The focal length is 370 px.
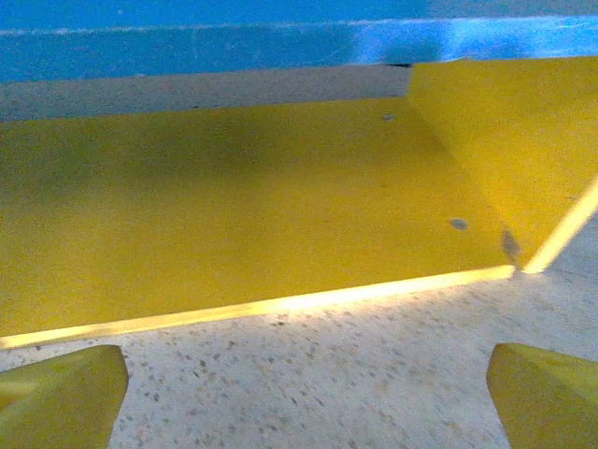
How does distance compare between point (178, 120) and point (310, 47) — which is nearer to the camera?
point (310, 47)

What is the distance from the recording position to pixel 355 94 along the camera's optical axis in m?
0.36

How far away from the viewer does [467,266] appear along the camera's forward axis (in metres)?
0.21

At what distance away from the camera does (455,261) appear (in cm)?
21.1

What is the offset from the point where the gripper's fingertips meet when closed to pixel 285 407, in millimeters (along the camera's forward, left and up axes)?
(70, 8, -46)

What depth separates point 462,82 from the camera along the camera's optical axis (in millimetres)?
251

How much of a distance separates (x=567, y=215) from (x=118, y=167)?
275 mm

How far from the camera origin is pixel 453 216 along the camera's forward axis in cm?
23.4

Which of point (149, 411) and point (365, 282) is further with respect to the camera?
point (365, 282)

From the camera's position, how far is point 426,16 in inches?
4.03

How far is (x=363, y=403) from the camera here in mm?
166

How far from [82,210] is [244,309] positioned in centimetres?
12.4

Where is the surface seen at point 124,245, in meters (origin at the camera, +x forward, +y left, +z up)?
(0.208, 0.100, -0.010)

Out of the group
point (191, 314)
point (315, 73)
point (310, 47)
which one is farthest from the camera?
point (315, 73)

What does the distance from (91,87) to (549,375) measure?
15.81 inches

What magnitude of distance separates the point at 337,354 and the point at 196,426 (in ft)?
0.23

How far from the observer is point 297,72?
1.244 ft

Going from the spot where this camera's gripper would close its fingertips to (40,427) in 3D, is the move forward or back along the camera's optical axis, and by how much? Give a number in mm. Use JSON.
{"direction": "back", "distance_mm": 28}

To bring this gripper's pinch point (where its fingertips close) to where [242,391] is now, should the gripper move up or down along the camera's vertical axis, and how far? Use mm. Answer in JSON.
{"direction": "down", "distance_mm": 40}

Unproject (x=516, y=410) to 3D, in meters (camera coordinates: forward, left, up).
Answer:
(0.083, -0.049, -0.042)

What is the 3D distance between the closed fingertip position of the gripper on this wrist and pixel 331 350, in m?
0.09

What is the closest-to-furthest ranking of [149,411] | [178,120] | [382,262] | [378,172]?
[149,411], [382,262], [378,172], [178,120]

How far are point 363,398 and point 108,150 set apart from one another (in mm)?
236

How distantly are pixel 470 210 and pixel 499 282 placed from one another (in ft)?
0.17

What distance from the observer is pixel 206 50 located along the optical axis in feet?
0.32

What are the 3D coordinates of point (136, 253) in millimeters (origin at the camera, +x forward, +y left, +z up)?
(205, 92, -14)

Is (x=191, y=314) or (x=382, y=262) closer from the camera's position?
(x=191, y=314)
